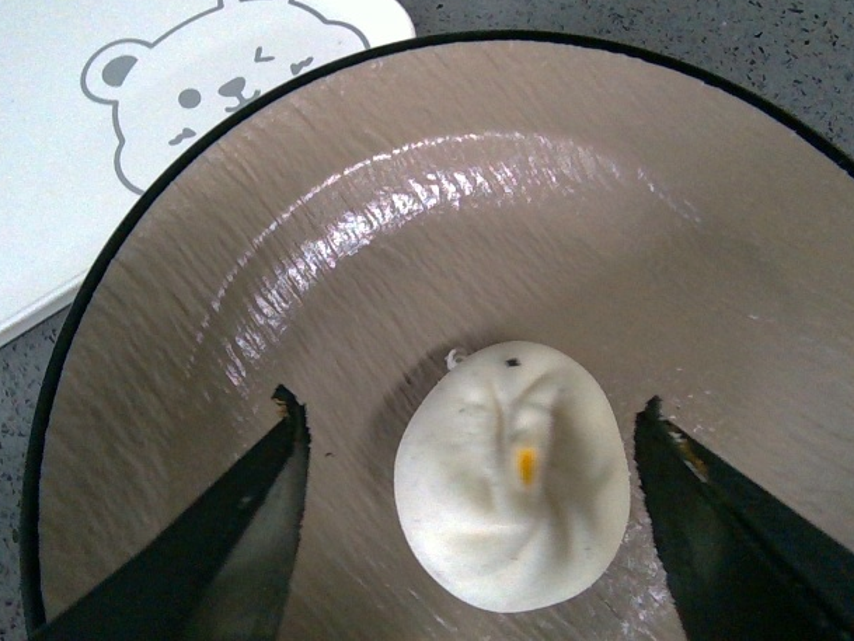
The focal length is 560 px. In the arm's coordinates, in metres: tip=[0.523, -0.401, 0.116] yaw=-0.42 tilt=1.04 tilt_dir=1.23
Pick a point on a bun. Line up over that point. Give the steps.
Bun: pixel (513, 477)
Where the gripper would land: (467, 463)
Error right in the picture ≈ 0.010 m
Error up in the picture ≈ -0.003 m
Picture right, in the arm's axes = (cos(yaw), sin(yaw)) = (cos(-0.42), sin(-0.42)) = (0.913, -0.408)
Picture up, in the arm's axes = (-sin(yaw), cos(yaw)) = (0.408, 0.913)
Move = error right × picture right + error up × picture up = 0.010 × (0.913, -0.408) + (-0.003) × (0.408, 0.913) = (0.008, -0.007) m
Goal = tip + move = (0.523, -0.401) + (0.008, -0.007) = (0.531, -0.408) m
Distance to move = √(0.008² + (-0.007)²) = 0.011 m
Already lined up (within 0.02 m)? 0.011 < 0.02, so yes
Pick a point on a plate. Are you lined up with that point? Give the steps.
Plate: pixel (529, 206)
Where the gripper would land: (467, 463)
Error right in the picture ≈ 0.020 m
Error up in the picture ≈ 0.079 m
Picture right, in the arm's axes = (cos(yaw), sin(yaw)) = (cos(-0.42), sin(-0.42)) = (0.913, -0.408)
Picture up, in the arm's axes = (-sin(yaw), cos(yaw)) = (0.408, 0.913)
Move = error right × picture right + error up × picture up = 0.020 × (0.913, -0.408) + 0.079 × (0.408, 0.913) = (0.050, 0.064) m
Goal = tip + move = (0.523, -0.401) + (0.050, 0.064) = (0.573, -0.337) m
Distance to move = √(0.050² + 0.064²) = 0.081 m
Lined up (within 0.02 m)? 0.081 ≥ 0.02, so no
